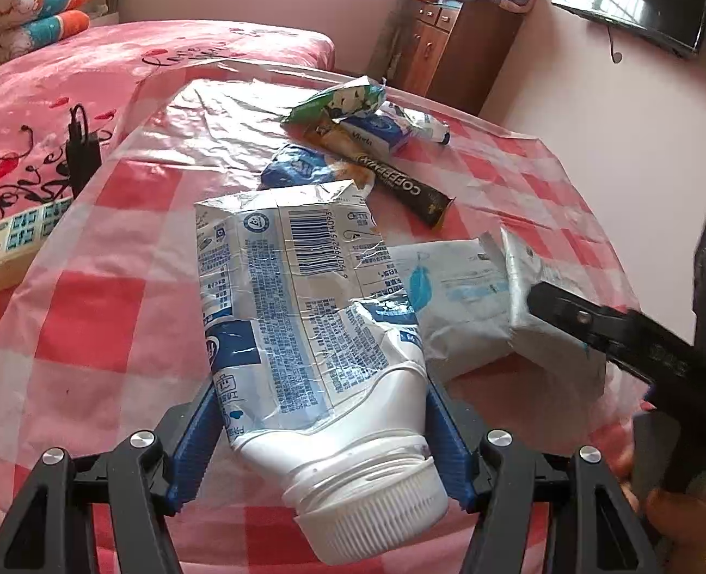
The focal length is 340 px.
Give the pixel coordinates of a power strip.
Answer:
(27, 237)

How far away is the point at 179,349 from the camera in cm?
14.0

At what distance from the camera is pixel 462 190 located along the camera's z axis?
30.9cm

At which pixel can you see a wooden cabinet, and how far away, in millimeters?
[457, 52], 1231 millimeters

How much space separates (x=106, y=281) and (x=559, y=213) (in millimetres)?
473

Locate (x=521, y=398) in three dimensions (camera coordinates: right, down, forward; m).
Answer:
(0.106, 0.069, 0.181)

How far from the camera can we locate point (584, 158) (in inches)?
32.10

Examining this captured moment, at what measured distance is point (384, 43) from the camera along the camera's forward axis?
200.3 cm

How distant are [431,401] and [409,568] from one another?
90 mm

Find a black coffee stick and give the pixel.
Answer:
[403,185]

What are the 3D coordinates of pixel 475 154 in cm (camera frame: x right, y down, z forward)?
(16.0, -16.8, 38.5)

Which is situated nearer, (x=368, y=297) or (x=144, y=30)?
(x=368, y=297)

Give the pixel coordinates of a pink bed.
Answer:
[27, 111]

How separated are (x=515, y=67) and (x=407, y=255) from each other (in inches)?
61.20

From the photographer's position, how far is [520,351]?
0.167m

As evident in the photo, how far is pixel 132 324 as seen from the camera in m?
0.138

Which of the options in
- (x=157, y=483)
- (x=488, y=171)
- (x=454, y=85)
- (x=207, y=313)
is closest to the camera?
(x=157, y=483)

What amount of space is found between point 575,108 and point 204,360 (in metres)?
1.268

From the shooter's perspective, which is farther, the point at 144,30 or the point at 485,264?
the point at 144,30

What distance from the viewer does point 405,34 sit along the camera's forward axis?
1854mm

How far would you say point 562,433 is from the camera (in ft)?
0.568
